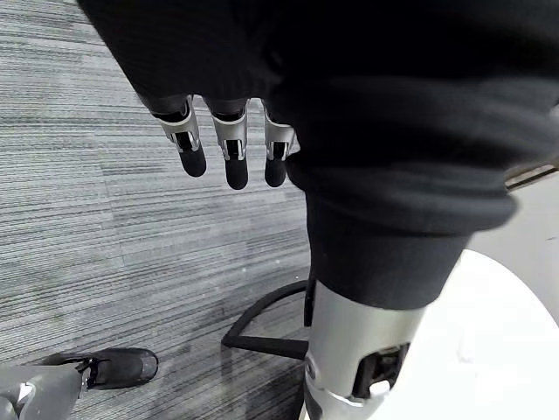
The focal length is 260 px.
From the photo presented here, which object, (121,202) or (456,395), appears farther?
(121,202)

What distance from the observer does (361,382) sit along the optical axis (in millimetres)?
76

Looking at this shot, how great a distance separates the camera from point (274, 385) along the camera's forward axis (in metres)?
0.618

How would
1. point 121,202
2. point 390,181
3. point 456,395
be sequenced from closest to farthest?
1. point 390,181
2. point 456,395
3. point 121,202

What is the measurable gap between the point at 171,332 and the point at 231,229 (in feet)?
0.861

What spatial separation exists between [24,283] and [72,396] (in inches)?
9.93

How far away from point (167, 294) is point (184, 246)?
0.111 meters

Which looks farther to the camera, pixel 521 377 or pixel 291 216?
pixel 291 216

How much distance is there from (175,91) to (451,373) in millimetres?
457

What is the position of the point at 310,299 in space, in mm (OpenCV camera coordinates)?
(8, 26, 85)

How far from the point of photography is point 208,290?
0.614m

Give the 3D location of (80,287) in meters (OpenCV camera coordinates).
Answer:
(-0.398, 0.133, 0.514)

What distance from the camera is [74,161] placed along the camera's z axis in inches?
22.52

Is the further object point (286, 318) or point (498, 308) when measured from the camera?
point (286, 318)

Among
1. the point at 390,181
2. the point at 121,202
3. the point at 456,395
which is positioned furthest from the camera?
the point at 121,202

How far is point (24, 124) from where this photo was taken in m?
0.551

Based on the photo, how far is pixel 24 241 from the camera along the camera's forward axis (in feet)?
1.629

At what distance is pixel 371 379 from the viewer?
0.074 m

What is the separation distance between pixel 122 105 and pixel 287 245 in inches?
21.53

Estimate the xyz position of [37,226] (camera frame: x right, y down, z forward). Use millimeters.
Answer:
(-483, 14, 512)

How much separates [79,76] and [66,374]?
0.639 meters

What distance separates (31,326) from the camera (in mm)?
467

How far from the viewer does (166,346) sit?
54.6cm
